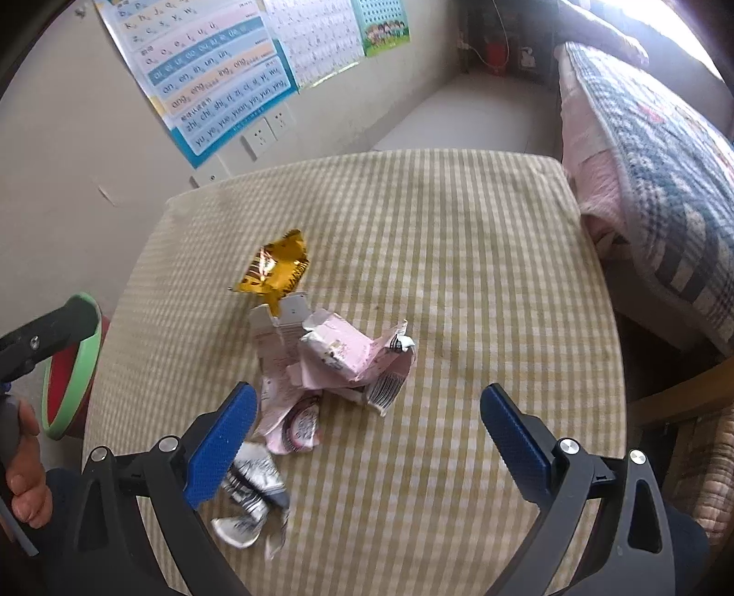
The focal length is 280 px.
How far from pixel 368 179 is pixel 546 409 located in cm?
25.2

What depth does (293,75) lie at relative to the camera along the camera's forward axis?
615 millimetres

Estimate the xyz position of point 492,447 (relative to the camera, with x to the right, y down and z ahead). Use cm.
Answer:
(7.3, 8.6, 13.6)

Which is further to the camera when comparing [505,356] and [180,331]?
[180,331]

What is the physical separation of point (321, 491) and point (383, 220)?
0.689 ft

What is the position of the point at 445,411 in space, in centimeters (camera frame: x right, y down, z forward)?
(4.6, 6.7, 15.3)

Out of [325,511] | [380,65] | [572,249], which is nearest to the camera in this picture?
[325,511]

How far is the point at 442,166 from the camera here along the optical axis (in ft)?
0.841

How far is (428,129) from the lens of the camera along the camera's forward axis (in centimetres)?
109.1

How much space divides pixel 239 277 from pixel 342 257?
0.320 feet

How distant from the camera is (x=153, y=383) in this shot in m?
0.203

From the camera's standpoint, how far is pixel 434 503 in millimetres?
127

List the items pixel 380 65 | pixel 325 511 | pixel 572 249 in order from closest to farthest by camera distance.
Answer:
pixel 325 511
pixel 572 249
pixel 380 65

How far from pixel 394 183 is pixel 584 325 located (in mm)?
206

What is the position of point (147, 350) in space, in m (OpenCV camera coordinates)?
(-0.226, 0.051, 0.224)

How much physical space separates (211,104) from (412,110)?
106.1 cm

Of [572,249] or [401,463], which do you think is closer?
[401,463]

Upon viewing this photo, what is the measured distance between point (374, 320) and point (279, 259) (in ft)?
0.274

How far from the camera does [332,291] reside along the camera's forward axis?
0.210 meters

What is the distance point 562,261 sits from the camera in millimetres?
183

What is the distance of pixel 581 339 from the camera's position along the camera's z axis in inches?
5.99

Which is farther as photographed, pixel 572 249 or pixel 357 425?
pixel 572 249

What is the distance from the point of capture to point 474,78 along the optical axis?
1391 mm
